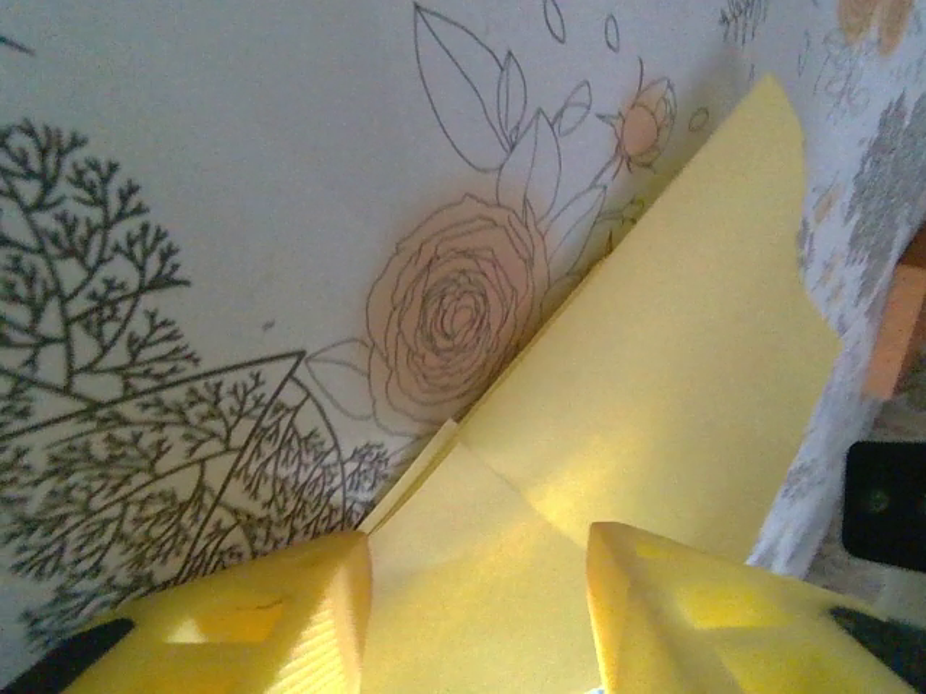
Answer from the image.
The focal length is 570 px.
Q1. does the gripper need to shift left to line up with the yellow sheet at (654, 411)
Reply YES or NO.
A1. NO

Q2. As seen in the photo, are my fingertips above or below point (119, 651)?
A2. The fingertips appear above point (119, 651) in the photo.

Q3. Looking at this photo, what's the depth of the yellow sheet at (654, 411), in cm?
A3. 13.8 centimetres or so.

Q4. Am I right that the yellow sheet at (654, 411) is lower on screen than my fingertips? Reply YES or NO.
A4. NO.

